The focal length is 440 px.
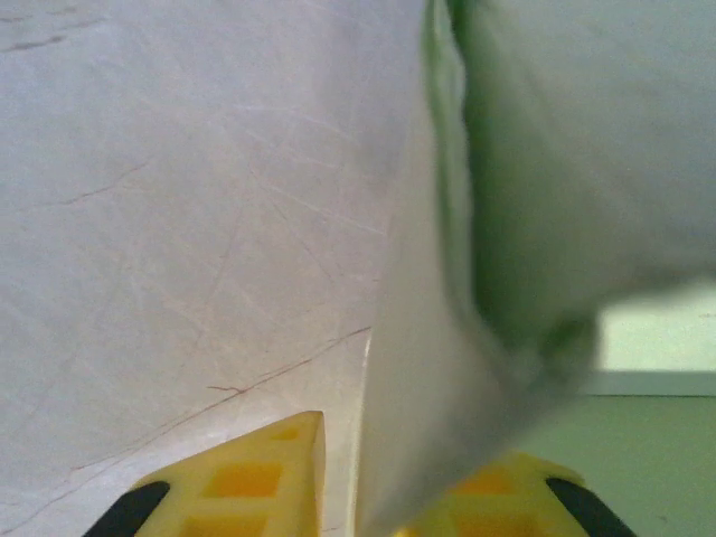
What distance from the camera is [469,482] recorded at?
0.07 meters

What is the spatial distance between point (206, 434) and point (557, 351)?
0.10 metres

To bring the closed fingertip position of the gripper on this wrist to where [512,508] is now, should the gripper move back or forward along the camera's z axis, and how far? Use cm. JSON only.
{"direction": "back", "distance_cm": 3.5}

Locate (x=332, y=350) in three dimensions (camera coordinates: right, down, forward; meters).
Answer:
(-0.005, 0.020, 0.112)

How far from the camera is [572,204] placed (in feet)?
0.38

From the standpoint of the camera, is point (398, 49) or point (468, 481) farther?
point (398, 49)

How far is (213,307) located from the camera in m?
0.10

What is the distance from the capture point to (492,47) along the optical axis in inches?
4.24

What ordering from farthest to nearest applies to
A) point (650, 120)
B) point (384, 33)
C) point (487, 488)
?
point (650, 120) > point (384, 33) > point (487, 488)

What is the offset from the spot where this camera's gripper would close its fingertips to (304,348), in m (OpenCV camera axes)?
(-0.012, -0.016, 0.016)

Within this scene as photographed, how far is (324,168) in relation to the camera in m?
0.10

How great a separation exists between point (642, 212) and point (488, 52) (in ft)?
0.20

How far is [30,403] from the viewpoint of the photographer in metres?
0.09

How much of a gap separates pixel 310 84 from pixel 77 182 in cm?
5.2

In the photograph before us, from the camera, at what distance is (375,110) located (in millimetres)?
104

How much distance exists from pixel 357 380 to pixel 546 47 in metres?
0.10

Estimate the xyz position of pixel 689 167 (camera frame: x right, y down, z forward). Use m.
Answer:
(0.099, -0.030, 0.127)

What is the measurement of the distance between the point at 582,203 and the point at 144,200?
10.7 cm

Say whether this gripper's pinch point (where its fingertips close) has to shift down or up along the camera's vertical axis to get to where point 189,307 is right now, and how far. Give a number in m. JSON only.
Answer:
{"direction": "up", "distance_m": 0.027}

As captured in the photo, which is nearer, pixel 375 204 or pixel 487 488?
pixel 487 488

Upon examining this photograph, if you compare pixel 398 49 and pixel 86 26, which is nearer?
pixel 86 26

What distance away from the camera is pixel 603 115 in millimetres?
119

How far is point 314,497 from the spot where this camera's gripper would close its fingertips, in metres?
0.02

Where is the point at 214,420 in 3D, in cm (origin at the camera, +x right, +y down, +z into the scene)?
(-3.2, 3.5, 10.3)

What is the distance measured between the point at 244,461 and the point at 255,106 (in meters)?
0.07

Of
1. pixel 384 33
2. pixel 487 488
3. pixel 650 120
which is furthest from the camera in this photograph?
pixel 650 120

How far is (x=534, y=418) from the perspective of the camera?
0.13 meters
